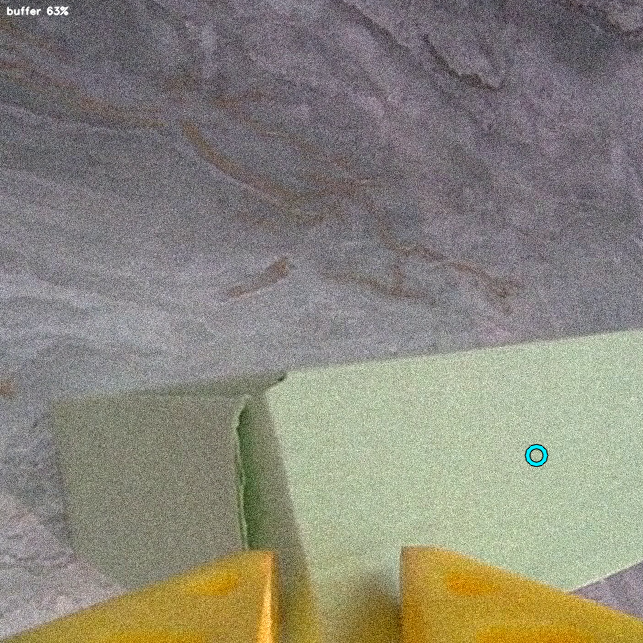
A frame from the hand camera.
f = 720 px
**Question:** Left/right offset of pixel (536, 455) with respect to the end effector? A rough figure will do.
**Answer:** Right by 34 mm.

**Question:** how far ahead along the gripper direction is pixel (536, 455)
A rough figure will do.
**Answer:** 30 mm.

